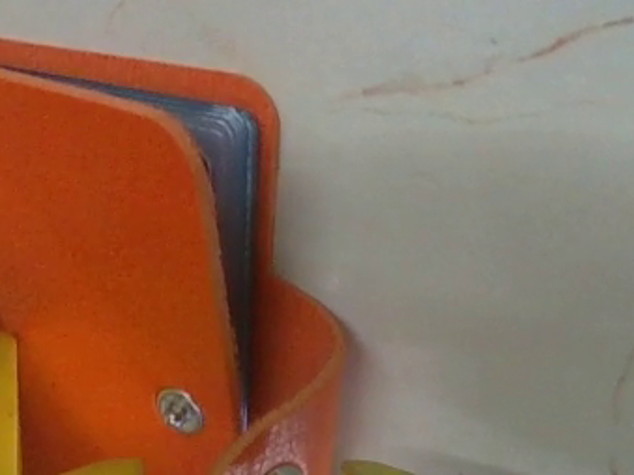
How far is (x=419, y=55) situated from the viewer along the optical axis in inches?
3.66

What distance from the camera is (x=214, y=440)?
0.106 m

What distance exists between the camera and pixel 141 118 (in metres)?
0.090

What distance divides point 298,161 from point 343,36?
0.74 inches

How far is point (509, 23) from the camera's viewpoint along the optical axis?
8.7 cm

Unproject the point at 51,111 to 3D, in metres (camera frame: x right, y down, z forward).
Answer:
(-0.037, -0.017, 0.098)

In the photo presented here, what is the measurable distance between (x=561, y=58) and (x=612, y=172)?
0.014 m

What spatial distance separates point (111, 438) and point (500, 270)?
0.220ft

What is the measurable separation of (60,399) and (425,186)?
71 millimetres

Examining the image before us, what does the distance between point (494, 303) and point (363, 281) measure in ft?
0.060

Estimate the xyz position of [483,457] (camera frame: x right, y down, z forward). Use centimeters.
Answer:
(2.4, 3.2, 10.9)

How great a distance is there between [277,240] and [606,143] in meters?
0.047

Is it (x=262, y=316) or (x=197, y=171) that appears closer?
(x=197, y=171)

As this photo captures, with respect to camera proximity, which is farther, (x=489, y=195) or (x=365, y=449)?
(x=365, y=449)

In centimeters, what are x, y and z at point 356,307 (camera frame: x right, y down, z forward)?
(0.5, 1.0, 10.9)

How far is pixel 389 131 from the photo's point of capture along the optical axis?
9.8 cm

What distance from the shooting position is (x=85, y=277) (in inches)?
4.21

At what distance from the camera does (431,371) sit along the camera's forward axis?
0.354ft

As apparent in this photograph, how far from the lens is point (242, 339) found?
0.370 ft

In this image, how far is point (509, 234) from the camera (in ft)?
0.315
